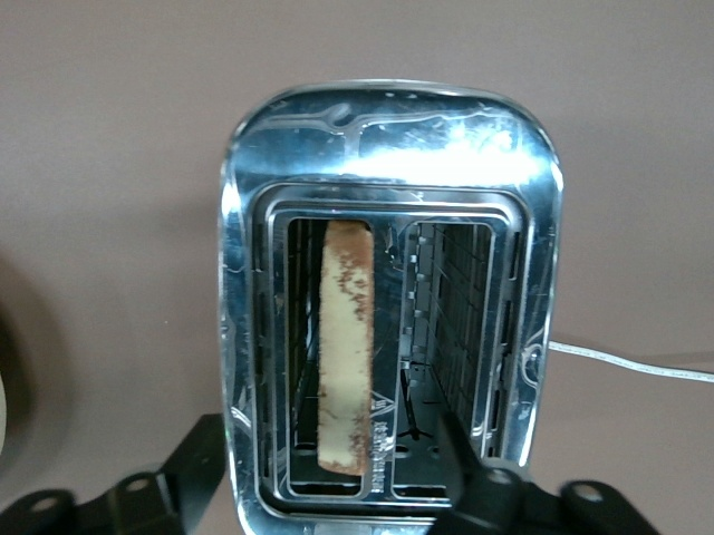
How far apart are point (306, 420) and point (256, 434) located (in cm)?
3.4

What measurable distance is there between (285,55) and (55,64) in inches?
7.12

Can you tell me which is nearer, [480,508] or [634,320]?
[480,508]

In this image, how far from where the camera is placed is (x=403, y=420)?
276 millimetres

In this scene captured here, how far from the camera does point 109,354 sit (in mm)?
391

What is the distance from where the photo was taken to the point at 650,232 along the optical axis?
36.6cm

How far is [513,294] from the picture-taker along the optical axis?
0.196 meters

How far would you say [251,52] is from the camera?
0.334 metres

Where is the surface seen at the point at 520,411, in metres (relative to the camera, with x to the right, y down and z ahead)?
(0.078, 0.069, 0.208)

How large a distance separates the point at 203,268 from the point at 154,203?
0.220 feet

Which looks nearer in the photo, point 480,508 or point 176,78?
point 480,508

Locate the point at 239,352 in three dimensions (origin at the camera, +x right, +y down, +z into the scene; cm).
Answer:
(-5.5, 3.8, 19.7)

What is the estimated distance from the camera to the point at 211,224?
365 mm

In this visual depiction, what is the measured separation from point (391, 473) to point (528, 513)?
0.128 metres

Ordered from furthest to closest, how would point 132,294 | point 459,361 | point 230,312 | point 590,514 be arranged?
1. point 132,294
2. point 459,361
3. point 230,312
4. point 590,514

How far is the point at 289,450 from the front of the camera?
0.217m

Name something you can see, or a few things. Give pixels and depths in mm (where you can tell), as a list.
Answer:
- toast [344,347]: 170 mm
- white power cord [635,363]

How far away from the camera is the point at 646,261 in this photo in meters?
0.371
